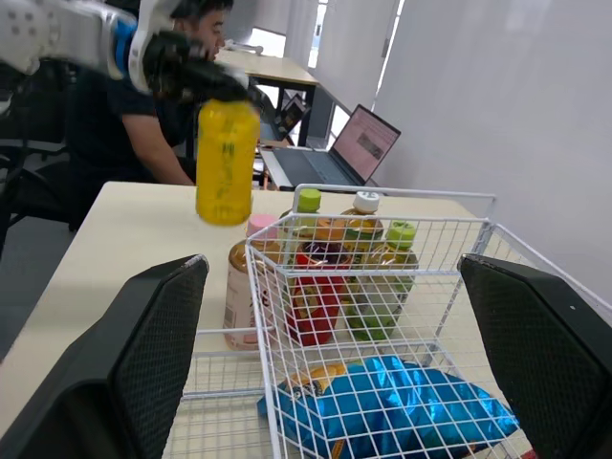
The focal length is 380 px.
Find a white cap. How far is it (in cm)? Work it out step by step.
Location: (366, 201)
Edges: (354, 202), (379, 202)
Size in pixels = 379 - 354 = 25 px
True size: about 3.1 cm
Distance from the camera = focal length * true size / size in pixels = 380 * 3.1 / 25 = 47.1 cm
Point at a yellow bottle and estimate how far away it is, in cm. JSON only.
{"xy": [228, 136], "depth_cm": 34.2}
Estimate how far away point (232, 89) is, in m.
0.338
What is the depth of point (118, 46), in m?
0.344
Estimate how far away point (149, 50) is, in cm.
33.8
